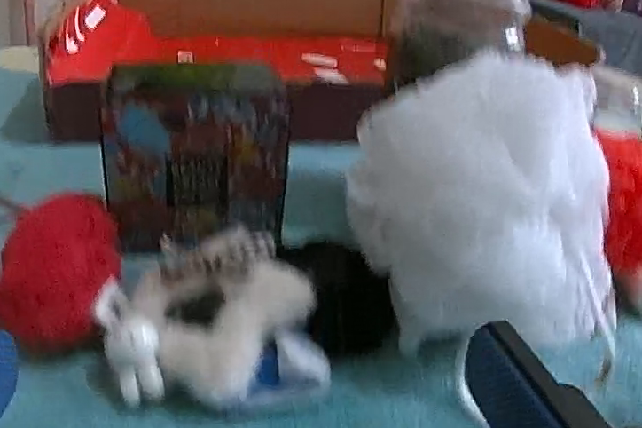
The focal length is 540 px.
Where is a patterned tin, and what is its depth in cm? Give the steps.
Location: (196, 168)
Edges: (101, 159), (288, 150)
Span in pixels = √((288 − 101)² + (159 − 150)²) = 187 px
Real span ≈ 6.4 cm
Distance from the camera = focal length × real span / span in pixels = 540 × 6.4 / 187 = 18.5 cm
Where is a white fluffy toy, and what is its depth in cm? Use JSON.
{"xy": [214, 336], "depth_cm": 12.8}
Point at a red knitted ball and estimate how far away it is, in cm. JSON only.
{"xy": [54, 274], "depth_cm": 13.9}
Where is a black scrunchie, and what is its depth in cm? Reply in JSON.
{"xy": [351, 297], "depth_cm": 15.0}
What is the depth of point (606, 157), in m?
0.152
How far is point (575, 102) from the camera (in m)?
0.127
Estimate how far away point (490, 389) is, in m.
0.093
